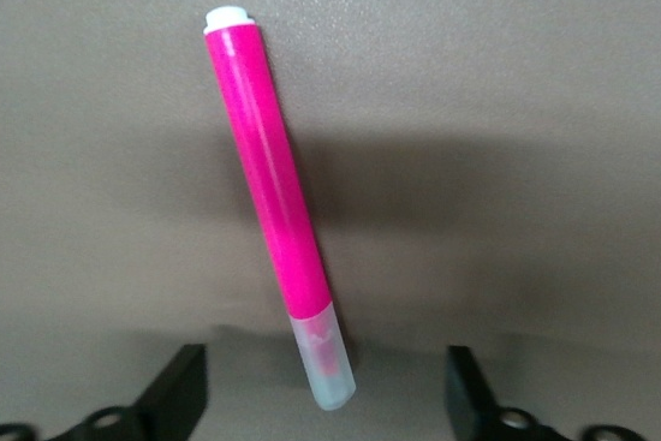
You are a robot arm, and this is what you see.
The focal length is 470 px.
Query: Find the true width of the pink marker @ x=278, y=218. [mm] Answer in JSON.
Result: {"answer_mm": 15}
